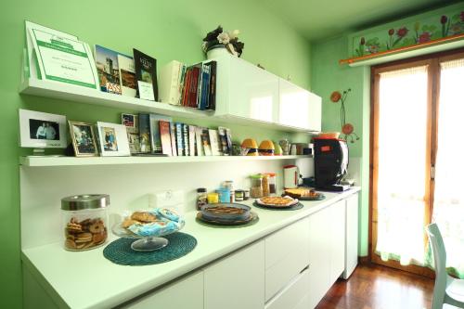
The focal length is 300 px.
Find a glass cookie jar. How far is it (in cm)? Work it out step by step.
Position in the image: (84, 221)
Edges: (78, 251), (90, 194)
Size in pixels = sqrt((90 - 78)^2 + (251 - 194)^2) = 58 px
Real size: about 22.0 cm
Depth = focal length * real size / size in pixels = 300 * 22.0 / 58 = 113.8 cm
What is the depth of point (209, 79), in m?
1.590
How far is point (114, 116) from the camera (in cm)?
139.2
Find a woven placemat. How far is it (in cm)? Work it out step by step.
Position in the image: (149, 257)
Edges: (104, 255), (196, 245)
Size in pixels = sqrt((196 - 104)^2 + (255 - 245)^2) = 93 px
Real size: about 34.2 cm
Depth = focal length * real size / size in pixels = 300 * 34.2 / 93 = 110.3 cm
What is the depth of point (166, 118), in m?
1.586
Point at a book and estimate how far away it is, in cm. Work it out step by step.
Position in the image: (146, 76)
Edges: (140, 51), (151, 100)
Size in pixels = sqrt((151 - 140)^2 + (100 - 51)^2) = 50 px
Real size: about 23.7 cm
Depth = focal length * real size / size in pixels = 300 * 23.7 / 50 = 142.2 cm
